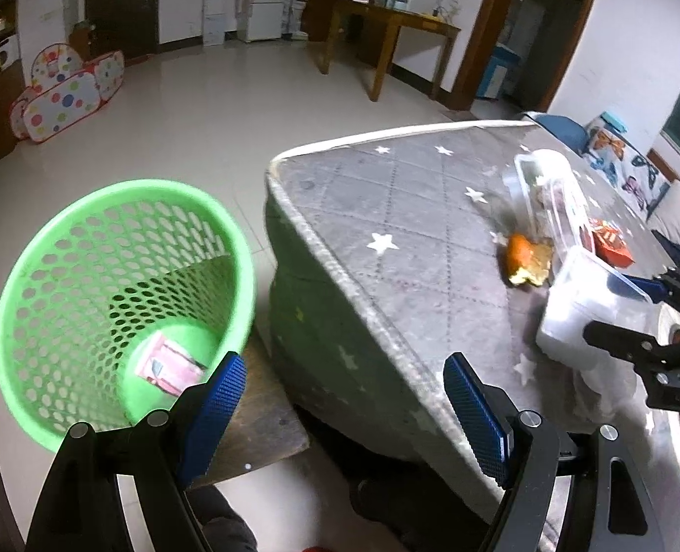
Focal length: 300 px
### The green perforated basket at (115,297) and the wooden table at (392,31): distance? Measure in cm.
229.0 centimeters

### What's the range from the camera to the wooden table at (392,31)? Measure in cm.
162.6 centimeters

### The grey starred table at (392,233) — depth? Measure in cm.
23.1 centimeters

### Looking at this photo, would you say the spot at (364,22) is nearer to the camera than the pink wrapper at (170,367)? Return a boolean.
false

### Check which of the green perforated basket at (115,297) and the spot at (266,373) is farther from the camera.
the spot at (266,373)

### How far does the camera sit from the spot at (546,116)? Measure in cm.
121.3 centimeters

